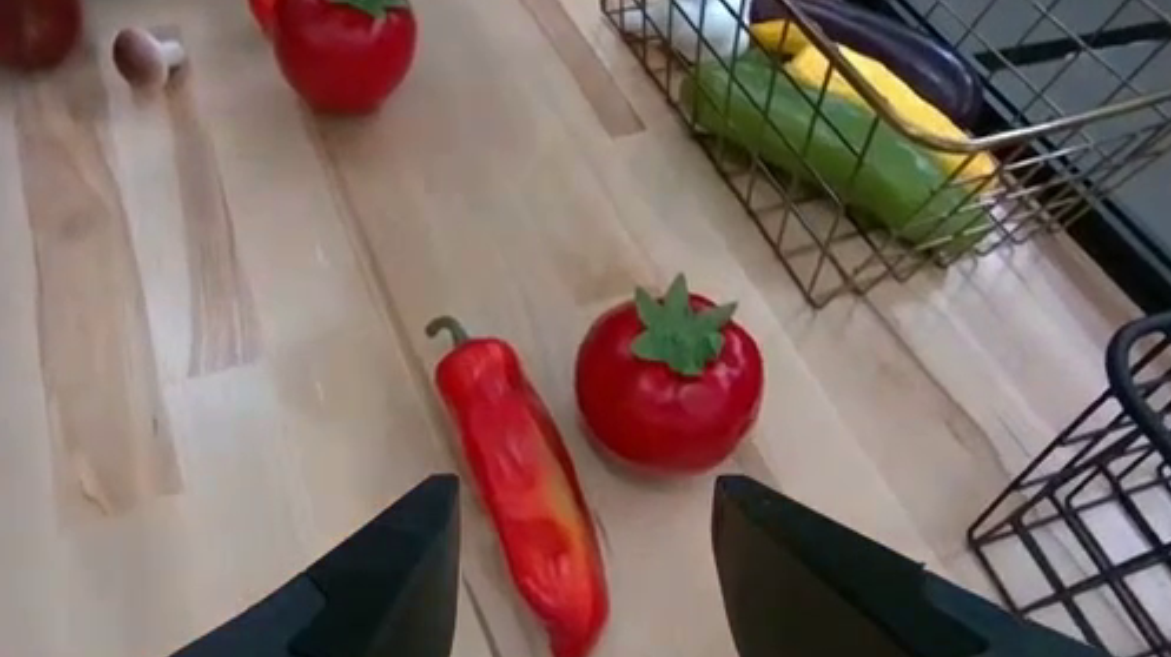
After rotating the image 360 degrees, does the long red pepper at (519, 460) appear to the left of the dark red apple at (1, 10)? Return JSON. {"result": "no"}
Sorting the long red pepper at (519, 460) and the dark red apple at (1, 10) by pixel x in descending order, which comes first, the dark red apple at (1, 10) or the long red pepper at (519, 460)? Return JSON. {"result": "the long red pepper"}
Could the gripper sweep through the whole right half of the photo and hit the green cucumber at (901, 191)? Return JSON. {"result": "yes"}
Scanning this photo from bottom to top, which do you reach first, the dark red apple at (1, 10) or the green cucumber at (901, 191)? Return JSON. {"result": "the green cucumber"}
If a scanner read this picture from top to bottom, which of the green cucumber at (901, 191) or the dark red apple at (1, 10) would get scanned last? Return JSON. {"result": "the green cucumber"}
